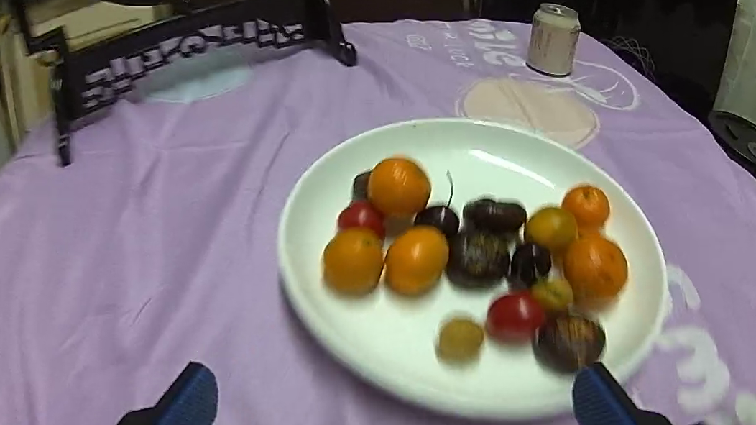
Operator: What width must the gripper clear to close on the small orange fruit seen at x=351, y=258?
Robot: 0.034 m
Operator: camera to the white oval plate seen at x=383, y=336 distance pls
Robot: 0.246 m
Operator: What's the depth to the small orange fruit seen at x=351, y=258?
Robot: 0.245 m
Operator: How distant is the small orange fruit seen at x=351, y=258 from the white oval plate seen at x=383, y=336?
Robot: 0.047 m
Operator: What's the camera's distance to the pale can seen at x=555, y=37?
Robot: 0.497 m
